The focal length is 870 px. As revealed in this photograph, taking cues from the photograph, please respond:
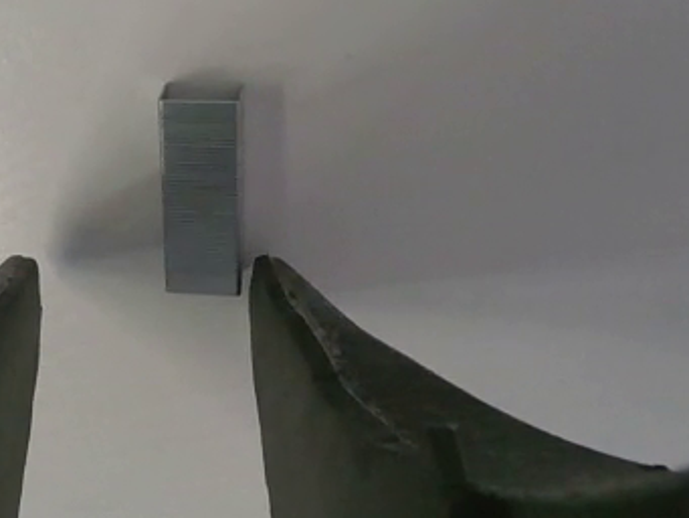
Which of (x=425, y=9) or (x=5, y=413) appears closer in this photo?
(x=5, y=413)

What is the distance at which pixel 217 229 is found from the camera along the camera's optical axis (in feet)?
0.47

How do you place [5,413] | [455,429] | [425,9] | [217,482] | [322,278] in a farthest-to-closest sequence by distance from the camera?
1. [217,482]
2. [322,278]
3. [425,9]
4. [5,413]
5. [455,429]

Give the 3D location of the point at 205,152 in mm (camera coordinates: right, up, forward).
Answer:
(-22, 17, 136)

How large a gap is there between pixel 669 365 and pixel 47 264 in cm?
10.9

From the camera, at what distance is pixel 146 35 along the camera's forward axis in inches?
5.07

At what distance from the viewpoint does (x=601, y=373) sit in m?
0.17

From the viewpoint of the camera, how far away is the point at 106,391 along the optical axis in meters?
0.17

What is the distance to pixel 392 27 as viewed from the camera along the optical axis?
0.13 meters

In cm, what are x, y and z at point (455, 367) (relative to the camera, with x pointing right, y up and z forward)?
(1.8, -1.9, 16.4)

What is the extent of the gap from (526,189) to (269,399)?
0.05m

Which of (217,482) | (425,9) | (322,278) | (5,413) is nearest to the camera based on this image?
(5,413)

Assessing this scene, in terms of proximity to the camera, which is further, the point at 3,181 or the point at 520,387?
the point at 520,387

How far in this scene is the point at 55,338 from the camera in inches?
6.25

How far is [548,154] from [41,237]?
0.09m

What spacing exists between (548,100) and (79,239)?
79mm

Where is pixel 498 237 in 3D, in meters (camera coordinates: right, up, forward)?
(0.024, 0.004, 0.150)

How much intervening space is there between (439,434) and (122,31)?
0.08m

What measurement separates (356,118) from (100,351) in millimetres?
66

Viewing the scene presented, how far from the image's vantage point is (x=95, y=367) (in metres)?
0.16

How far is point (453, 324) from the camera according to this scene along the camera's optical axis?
0.16m

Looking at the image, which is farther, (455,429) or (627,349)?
(627,349)

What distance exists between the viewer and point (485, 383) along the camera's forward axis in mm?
166
